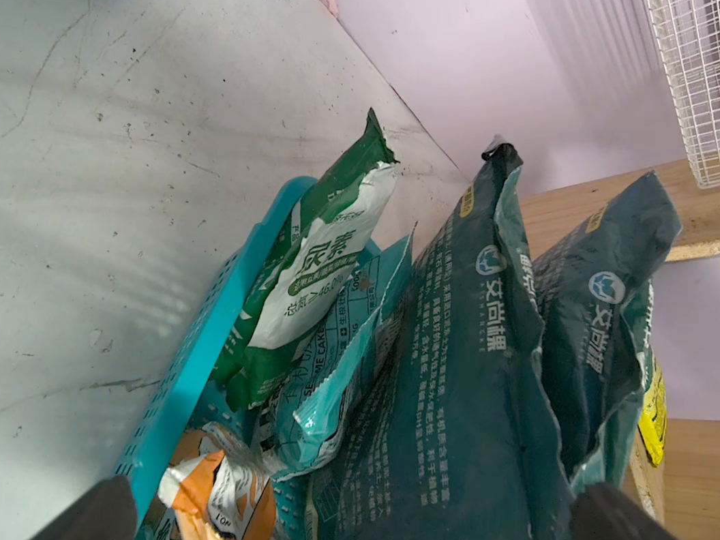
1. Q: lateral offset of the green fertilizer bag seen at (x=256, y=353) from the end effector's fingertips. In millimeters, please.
64 mm left
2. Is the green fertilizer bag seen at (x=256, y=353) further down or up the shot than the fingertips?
up
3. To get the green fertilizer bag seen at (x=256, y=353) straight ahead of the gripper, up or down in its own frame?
down
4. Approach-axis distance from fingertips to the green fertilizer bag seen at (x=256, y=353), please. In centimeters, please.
around 16.3 cm
